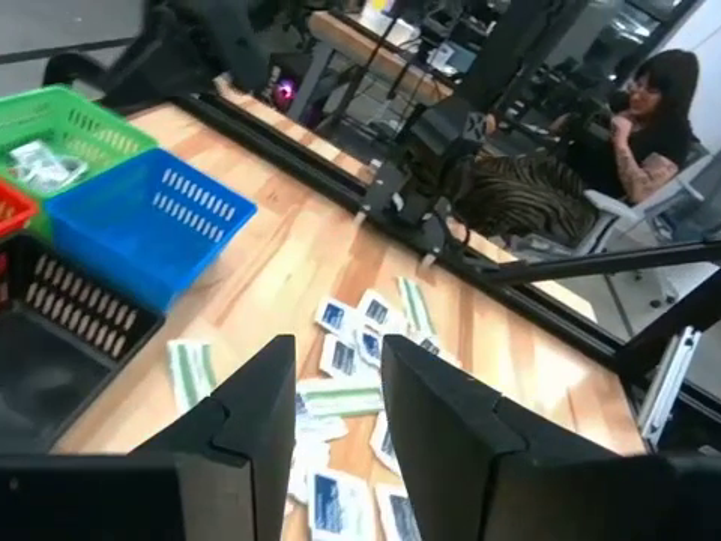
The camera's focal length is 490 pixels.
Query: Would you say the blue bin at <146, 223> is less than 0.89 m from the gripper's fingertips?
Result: yes
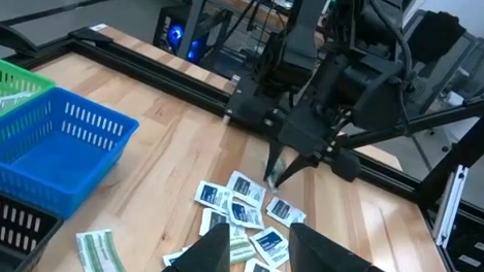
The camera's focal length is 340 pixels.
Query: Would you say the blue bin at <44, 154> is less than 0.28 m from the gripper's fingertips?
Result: no
